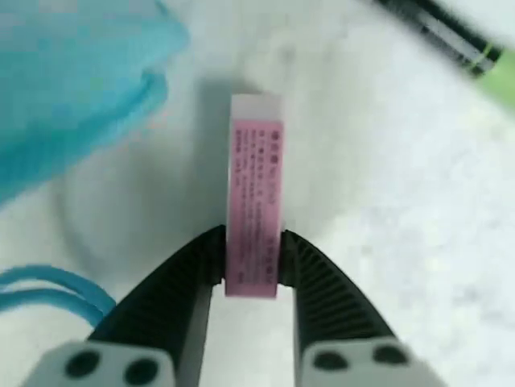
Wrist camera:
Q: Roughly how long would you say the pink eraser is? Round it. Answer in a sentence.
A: In the real world, the longest dimension of the pink eraser is about 6 centimetres.
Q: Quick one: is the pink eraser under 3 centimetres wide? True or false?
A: True.
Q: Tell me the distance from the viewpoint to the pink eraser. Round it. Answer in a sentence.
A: The pink eraser appears at a camera distance of 11 centimetres.
